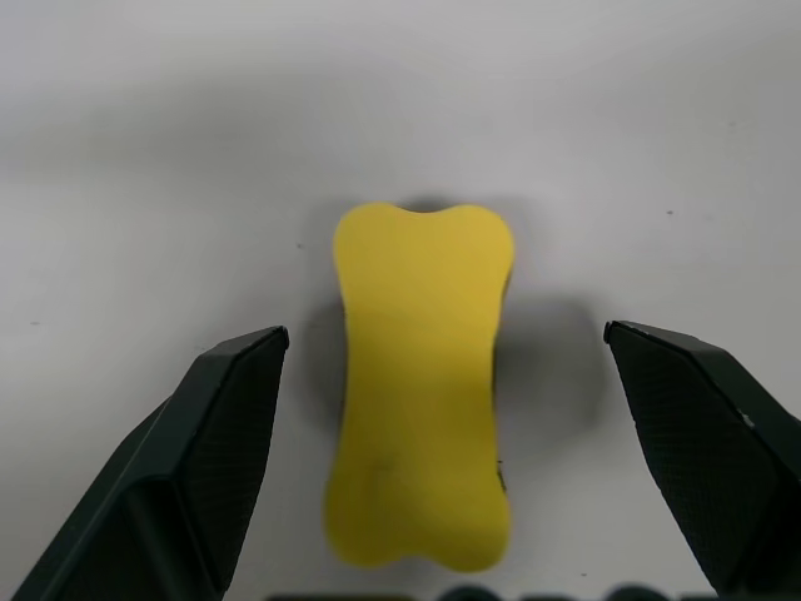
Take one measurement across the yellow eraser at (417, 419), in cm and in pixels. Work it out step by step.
True size ≈ 6.6 cm
Edges: (416, 554), (421, 212)
Size in the image = √((421 - 416)² + (554 - 212)²) = 342 px
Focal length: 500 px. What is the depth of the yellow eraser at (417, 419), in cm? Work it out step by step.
Distance from the camera = focal length × true size / size in the image = 500 × 6.6 / 342 = 9.6 cm
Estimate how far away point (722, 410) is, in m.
0.068
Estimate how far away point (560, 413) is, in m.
0.109
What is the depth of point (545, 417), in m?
0.109
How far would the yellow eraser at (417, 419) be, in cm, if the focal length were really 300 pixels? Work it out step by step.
Distance from the camera = focal length × true size / size in the image = 300 × 6.6 / 342 = 5.8 cm
